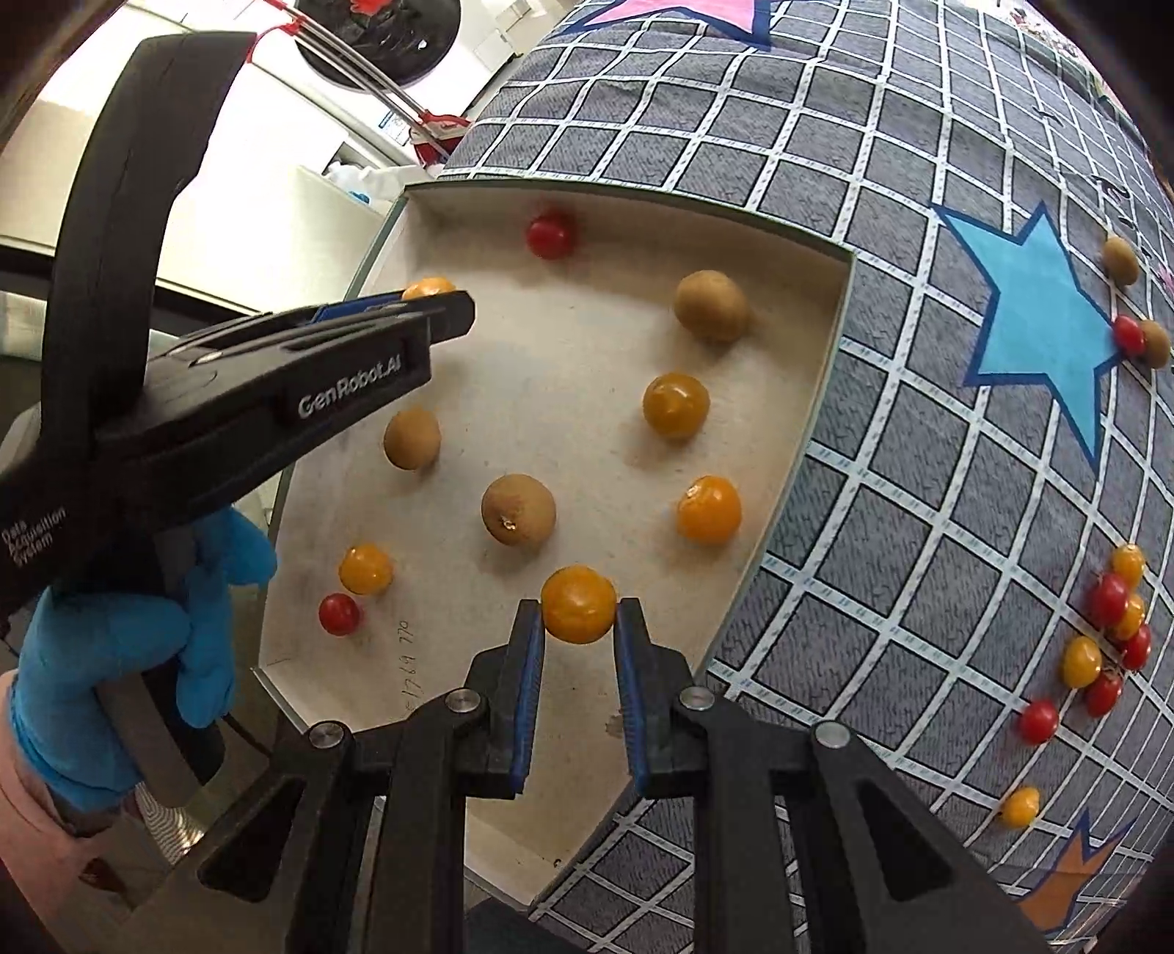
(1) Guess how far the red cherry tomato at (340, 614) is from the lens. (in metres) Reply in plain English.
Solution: The camera is separated from the red cherry tomato at (340, 614) by 0.199 m.
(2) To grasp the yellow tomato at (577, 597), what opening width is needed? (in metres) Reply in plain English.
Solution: The real-world width of the yellow tomato at (577, 597) is close to 0.020 m.
